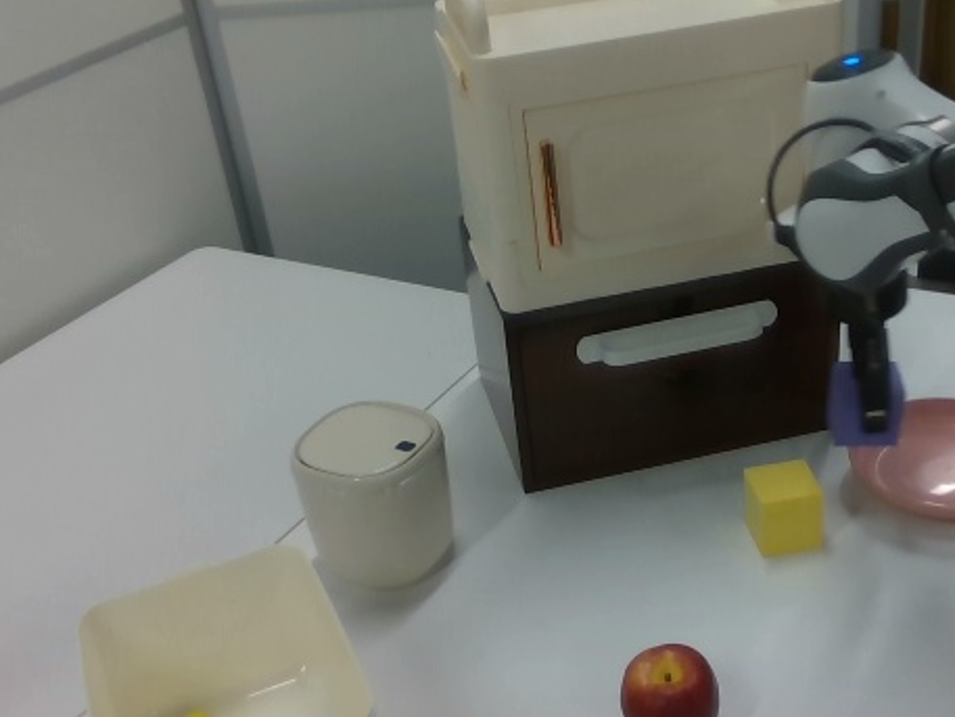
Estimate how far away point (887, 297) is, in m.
1.11
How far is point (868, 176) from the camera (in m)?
0.92
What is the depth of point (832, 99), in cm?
100.4
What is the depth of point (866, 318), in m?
1.12
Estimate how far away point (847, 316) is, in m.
1.13
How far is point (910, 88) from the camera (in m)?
0.99
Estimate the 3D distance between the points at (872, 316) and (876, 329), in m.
0.01
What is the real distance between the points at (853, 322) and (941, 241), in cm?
24.7
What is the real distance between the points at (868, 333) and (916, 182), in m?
0.27
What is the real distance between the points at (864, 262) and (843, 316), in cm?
19.8
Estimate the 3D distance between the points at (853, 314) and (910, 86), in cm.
21.3
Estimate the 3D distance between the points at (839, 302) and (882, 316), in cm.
4.0
